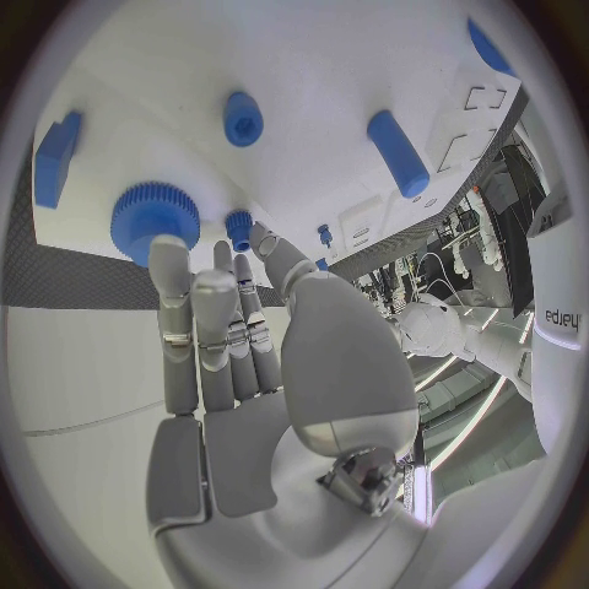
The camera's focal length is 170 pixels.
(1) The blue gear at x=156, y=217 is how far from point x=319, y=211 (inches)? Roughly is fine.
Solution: 5 in
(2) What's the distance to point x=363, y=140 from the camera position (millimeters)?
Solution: 72 mm
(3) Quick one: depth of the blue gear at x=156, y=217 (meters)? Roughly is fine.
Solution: 0.07 m
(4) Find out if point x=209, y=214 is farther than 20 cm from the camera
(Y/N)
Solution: N
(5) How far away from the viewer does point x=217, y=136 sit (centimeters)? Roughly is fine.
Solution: 5 cm
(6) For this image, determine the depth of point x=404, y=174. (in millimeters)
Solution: 57 mm
